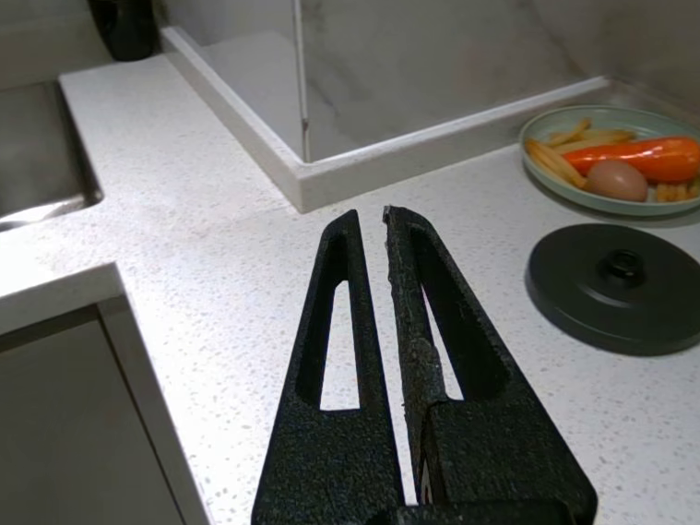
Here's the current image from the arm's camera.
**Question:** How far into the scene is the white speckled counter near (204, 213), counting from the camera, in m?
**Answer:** 0.583

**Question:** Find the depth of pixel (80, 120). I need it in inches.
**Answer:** 29.2

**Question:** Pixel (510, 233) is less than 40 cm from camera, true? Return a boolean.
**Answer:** False

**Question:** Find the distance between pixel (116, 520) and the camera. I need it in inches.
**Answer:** 30.3

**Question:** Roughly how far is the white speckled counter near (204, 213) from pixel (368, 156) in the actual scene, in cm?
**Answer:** 17.2

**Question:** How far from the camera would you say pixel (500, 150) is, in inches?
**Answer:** 25.9

